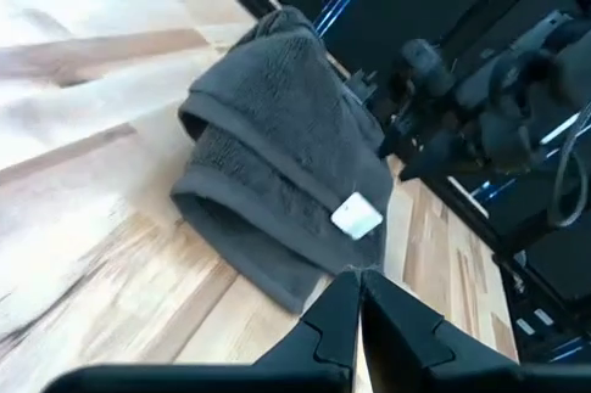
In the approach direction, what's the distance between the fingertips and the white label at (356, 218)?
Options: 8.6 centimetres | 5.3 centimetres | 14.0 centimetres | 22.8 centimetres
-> 22.8 centimetres
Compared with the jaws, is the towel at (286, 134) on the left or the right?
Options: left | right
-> left
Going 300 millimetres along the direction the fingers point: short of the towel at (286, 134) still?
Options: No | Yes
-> No
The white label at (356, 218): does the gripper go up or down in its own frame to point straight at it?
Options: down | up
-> down
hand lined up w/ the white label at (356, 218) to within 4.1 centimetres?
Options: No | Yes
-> No
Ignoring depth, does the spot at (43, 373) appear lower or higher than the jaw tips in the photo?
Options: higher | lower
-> lower
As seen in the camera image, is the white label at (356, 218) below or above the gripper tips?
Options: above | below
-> above
